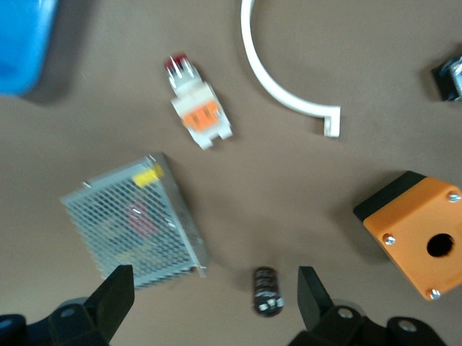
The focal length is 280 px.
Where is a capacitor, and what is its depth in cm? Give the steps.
Location: (268, 302)
Edges: (253, 291), (279, 291)
Span in pixels = 279 − 253 = 26 px
Physical span ≈ 2.4 cm
Depth = focal length × physical span / span in pixels = 280 × 2.4 / 26 = 25.8 cm
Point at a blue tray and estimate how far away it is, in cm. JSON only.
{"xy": [26, 19], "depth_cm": 26.3}
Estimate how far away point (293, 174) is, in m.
0.282
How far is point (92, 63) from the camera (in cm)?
27.0
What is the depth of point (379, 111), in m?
0.263
